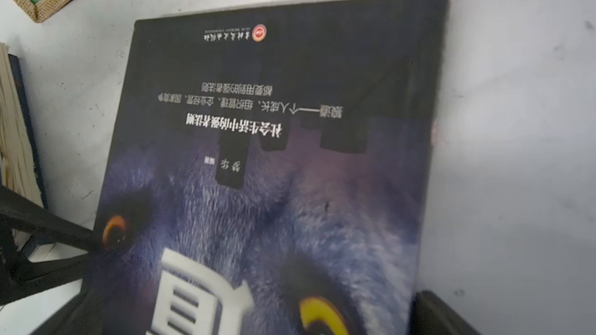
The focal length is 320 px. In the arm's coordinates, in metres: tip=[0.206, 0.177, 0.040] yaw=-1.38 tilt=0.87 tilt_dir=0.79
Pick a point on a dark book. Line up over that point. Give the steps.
Dark book: pixel (253, 276)
Spot straight below the gripper: (287, 293)
Offset right in the picture ~ -0.015 m
Offset up in the picture ~ 0.004 m
Picture right, in the arm's axes = (cos(yaw), sin(yaw)) = (cos(-1.38), sin(-1.38)) = (0.190, -0.982)
Picture up, in the arm's axes = (-sin(yaw), cos(yaw)) = (0.982, 0.190)
Move = offset right * picture right + offset up * picture up = -0.015 * (0.190, -0.982) + 0.004 * (0.982, 0.190) = (0.001, 0.015) m
Target = tip + move = (0.206, 0.177) + (0.001, 0.015) = (0.207, 0.192) m
Distance to move = sqrt(0.001**2 + 0.015**2) = 0.015 m
Lined up before moving (within 0.02 m)? 0.015 < 0.02, so yes
